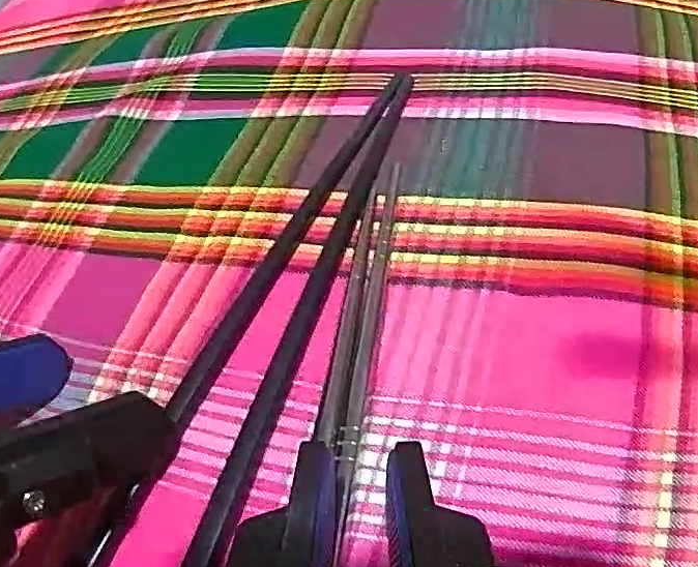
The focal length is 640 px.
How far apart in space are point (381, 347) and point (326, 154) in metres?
0.076

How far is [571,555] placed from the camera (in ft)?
0.360

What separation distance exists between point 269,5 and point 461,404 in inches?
8.48

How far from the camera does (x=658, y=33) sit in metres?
0.205

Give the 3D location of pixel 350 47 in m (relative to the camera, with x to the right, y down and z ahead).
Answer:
(0.001, -0.092, 0.236)

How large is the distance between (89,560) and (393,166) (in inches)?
5.41

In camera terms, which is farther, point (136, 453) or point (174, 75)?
point (174, 75)

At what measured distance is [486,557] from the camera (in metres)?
0.086

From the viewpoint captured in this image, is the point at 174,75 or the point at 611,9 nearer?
the point at 611,9

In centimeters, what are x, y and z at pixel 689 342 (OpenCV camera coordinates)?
(7.8, 1.3, 13.2)

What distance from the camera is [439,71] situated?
0.214 metres

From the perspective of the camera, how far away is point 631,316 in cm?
14.0

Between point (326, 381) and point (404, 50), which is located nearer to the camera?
point (326, 381)

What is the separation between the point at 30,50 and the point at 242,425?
0.300 metres

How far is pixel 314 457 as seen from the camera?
112 mm

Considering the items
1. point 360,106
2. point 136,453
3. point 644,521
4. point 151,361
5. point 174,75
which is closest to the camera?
point 644,521

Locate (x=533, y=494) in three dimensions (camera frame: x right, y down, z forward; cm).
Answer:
(3.7, 4.2, 12.0)

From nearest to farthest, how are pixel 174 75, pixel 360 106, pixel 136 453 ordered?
pixel 136 453
pixel 360 106
pixel 174 75

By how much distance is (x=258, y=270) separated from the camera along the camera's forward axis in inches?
6.77

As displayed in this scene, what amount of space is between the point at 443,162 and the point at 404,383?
7.3 centimetres

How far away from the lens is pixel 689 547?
0.104 meters

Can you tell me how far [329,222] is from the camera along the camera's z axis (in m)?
0.181

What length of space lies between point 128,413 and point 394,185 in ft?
0.324
